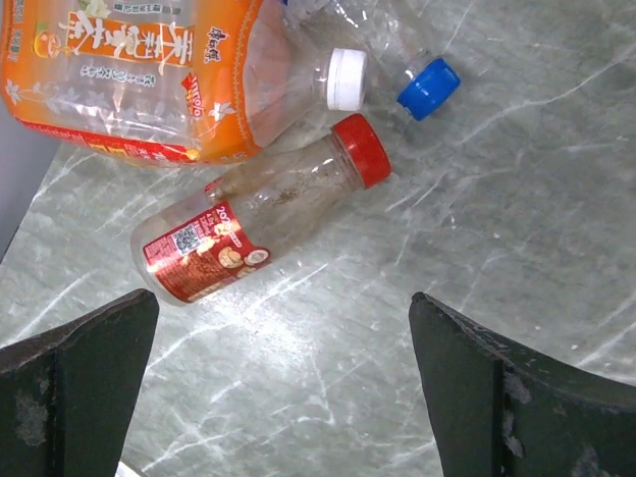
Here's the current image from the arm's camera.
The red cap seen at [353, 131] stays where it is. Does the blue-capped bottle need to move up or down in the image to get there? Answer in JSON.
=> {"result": "down"}
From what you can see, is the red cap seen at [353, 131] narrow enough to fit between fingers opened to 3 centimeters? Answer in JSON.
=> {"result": true}
